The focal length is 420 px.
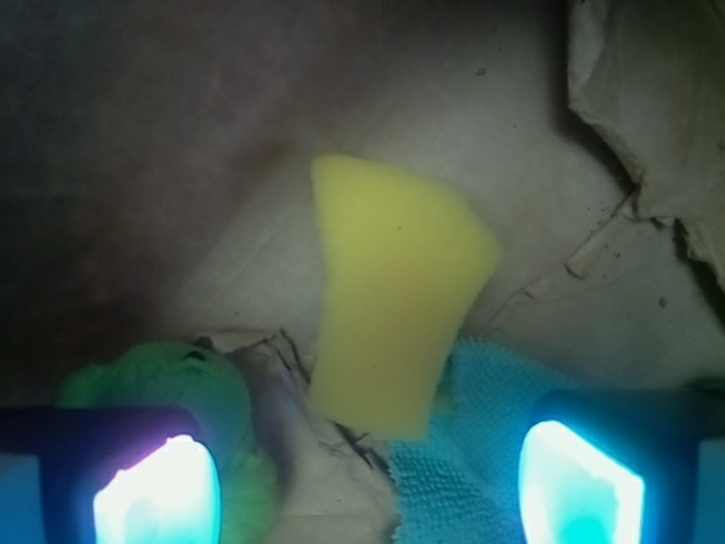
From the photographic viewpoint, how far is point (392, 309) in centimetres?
9.4

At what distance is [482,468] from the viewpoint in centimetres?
9.2

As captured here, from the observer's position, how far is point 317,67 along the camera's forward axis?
0.091 meters

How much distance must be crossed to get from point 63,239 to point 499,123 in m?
0.104

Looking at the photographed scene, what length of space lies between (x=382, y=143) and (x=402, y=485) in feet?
0.264

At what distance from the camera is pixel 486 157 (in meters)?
0.097

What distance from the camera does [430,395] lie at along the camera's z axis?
0.319 feet

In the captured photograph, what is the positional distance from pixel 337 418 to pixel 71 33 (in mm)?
108

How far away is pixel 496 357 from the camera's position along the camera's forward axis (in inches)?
3.73

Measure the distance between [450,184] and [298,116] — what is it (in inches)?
1.49

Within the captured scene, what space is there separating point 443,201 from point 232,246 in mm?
50

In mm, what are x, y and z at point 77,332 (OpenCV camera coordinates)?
(-68, 14, 94)

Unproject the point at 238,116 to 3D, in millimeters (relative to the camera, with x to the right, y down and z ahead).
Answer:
(-27, -35, 92)

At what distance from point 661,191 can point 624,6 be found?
0.141 ft

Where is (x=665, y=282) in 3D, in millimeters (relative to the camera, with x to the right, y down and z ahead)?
(77, 2, 103)

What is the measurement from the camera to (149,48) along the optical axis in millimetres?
88

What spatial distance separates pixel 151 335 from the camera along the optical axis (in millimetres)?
98

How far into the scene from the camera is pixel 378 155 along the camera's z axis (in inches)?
3.78
